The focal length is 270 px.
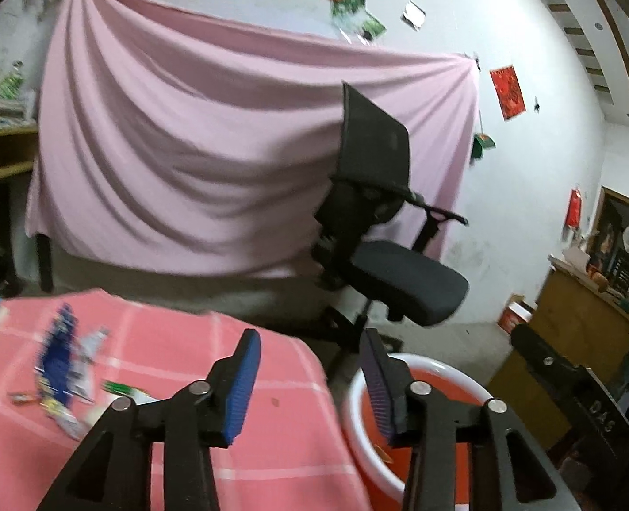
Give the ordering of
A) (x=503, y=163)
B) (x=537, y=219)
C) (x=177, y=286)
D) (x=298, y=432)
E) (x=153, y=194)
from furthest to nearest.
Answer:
(x=537, y=219), (x=503, y=163), (x=177, y=286), (x=153, y=194), (x=298, y=432)

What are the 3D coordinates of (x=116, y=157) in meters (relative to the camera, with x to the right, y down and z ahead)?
(-0.653, -0.336, 0.681)

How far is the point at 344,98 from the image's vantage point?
0.675 meters

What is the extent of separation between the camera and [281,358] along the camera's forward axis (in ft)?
0.966

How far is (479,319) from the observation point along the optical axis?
1808 millimetres

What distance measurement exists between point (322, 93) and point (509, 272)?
1842 millimetres

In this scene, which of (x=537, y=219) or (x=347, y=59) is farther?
(x=537, y=219)

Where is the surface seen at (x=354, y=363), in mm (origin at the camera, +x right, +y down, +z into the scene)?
(152, 399, 946)

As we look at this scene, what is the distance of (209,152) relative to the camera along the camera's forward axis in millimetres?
793

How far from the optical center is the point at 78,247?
2.286ft

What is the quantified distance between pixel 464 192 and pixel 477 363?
97.2 cm

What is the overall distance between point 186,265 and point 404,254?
0.771 meters

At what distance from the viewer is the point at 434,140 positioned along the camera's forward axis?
105.2cm

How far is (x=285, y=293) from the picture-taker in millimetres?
1182

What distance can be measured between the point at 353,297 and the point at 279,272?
0.424m

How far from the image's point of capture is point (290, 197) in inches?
38.42

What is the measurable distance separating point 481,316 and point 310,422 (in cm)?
207.7

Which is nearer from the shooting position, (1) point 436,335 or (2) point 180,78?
(2) point 180,78

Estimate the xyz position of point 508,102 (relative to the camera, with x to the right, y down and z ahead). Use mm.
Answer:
(1185, -946, 1138)

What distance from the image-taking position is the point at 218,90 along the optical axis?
754mm

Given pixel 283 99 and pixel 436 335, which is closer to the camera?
pixel 283 99

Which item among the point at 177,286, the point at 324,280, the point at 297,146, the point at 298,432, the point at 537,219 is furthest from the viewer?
the point at 537,219

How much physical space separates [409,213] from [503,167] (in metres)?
0.836
